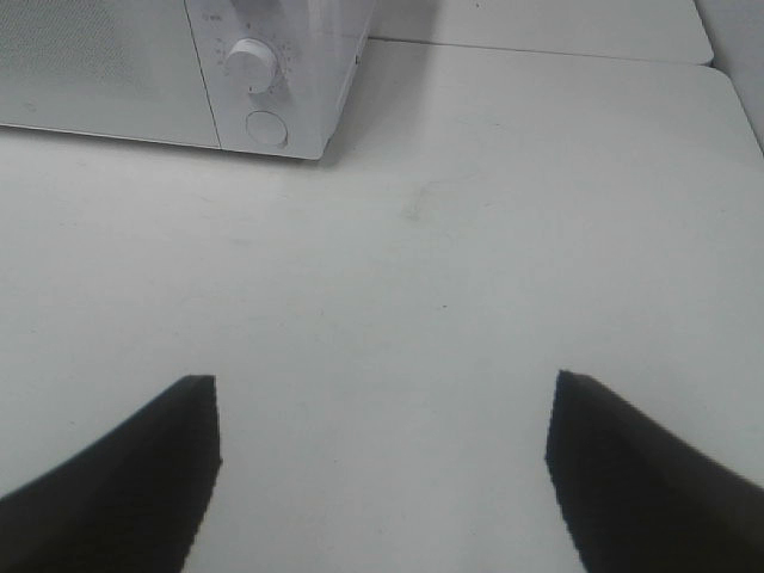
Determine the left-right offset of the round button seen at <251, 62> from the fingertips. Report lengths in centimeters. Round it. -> left by 9 centimeters
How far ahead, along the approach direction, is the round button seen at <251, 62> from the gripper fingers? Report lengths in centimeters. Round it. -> around 37 centimeters
